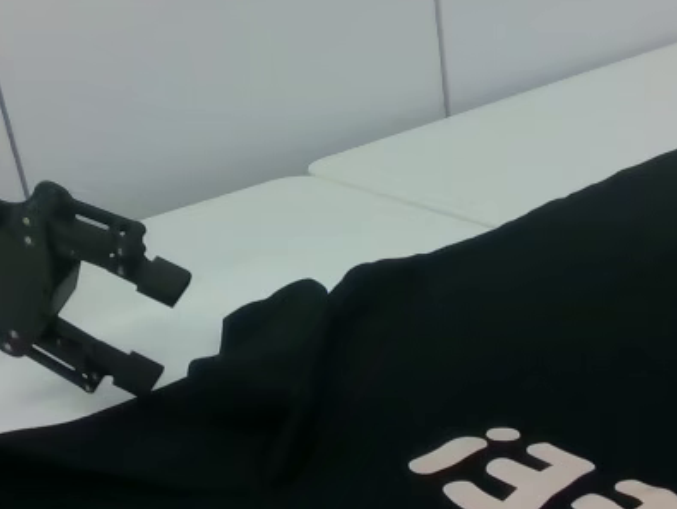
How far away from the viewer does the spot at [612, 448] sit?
41.5 cm
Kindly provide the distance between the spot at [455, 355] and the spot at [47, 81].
44.2 cm
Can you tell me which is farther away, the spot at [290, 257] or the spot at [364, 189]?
the spot at [364, 189]
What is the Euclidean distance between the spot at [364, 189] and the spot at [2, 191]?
27.9 cm
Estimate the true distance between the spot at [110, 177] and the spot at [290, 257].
23.0 cm
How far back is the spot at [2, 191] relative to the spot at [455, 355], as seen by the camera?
29.3 cm
